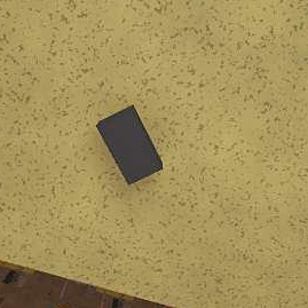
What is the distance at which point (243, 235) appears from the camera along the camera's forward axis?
34.0cm

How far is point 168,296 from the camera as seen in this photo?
0.36 meters

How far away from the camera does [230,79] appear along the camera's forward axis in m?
0.30

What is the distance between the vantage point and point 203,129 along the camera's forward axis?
0.31m

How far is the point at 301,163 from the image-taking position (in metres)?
0.32

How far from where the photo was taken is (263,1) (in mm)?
288

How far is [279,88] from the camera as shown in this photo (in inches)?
12.00

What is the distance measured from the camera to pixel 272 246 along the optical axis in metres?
0.34

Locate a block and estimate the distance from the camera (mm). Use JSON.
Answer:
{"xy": [129, 144], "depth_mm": 292}
